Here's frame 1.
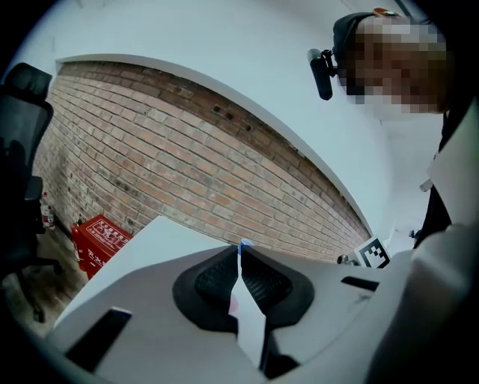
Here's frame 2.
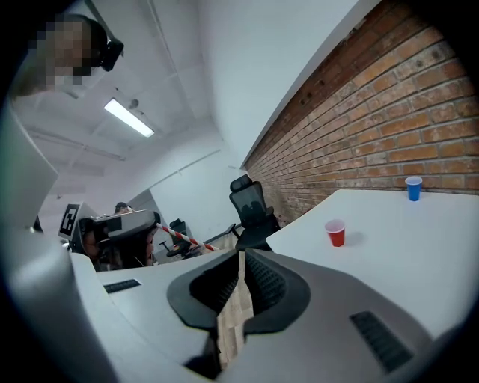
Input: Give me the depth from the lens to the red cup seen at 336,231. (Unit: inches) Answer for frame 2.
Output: Estimated at 11.3 inches.
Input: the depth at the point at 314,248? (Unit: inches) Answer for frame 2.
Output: About 14.2 inches from the camera.
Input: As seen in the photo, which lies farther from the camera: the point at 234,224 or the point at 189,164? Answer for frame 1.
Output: My answer is the point at 234,224.
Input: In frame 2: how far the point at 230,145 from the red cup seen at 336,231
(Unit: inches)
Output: Around 104.6 inches, point to point.
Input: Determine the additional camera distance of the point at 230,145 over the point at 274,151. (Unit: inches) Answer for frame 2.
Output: 51.8 inches farther.
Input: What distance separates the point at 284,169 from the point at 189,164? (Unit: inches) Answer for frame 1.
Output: It comes to 21.7 inches.
